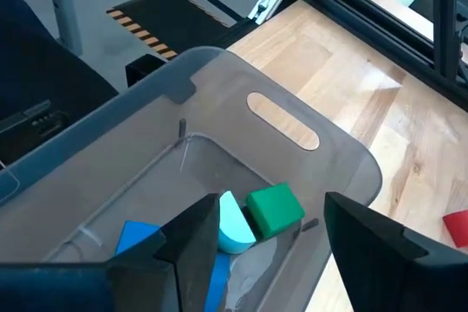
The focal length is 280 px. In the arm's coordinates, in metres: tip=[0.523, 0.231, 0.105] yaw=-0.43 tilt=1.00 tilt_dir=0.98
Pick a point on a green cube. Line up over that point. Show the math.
Green cube: pixel (275, 208)
Spot straight below the gripper: (230, 258)
Offset right in the image ~ 0.029 m
Offset up in the image ~ 0.035 m
Image right, in the arm's axes = (cos(yaw), sin(yaw)) = (cos(-0.43), sin(-0.43)) = (0.909, -0.417)
Image up, in the arm's axes = (-sin(yaw), cos(yaw)) = (0.417, 0.909)
Move = offset right * image right + offset up * image up = 0.029 * (0.909, -0.417) + 0.035 * (0.417, 0.909) = (0.041, 0.020) m
New position = tip + move = (0.523, 0.231) + (0.041, 0.020) = (0.564, 0.251) m
Length of the move = sqrt(0.041**2 + 0.020**2) = 0.046 m
Lined up to begin with (within 0.02 m)? 0.046 >= 0.02, so no
